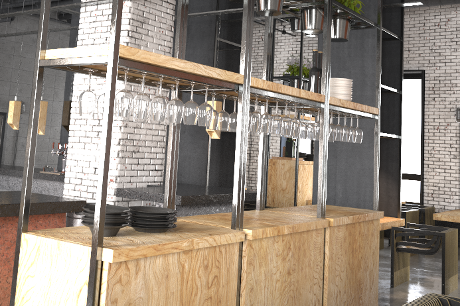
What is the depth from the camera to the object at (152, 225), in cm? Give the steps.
Edge pixels: (128, 225), (176, 225)
Actual span parallel to the image plane: about 28.6 cm
Apparent span = 176 - 128 = 48 px
Focal length: about 590 px
Distance = focal length * actual span / apparent span = 590 * 28.6 / 48 = 351.5 cm
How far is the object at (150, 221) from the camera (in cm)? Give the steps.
Edge pixels: (129, 220), (176, 221)
Actual span parallel to the image plane: about 27.9 cm
Apparent span = sqrt((176 - 129)^2 + (221 - 220)^2) = 47 px
Distance = focal length * actual span / apparent span = 590 * 27.9 / 47 = 350.2 cm
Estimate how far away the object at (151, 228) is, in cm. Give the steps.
Edge pixels: (133, 229), (176, 227)
Actual span parallel to the image plane: about 25.2 cm
Apparent span = sqrt((176 - 133)^2 + (229 - 227)^2) = 43 px
Distance = focal length * actual span / apparent span = 590 * 25.2 / 43 = 345.8 cm
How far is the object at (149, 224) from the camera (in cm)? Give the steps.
Edge pixels: (128, 224), (175, 224)
Actual span parallel to the image plane: about 27.9 cm
Apparent span = 175 - 128 = 47 px
Distance = focal length * actual span / apparent span = 590 * 27.9 / 47 = 350.2 cm
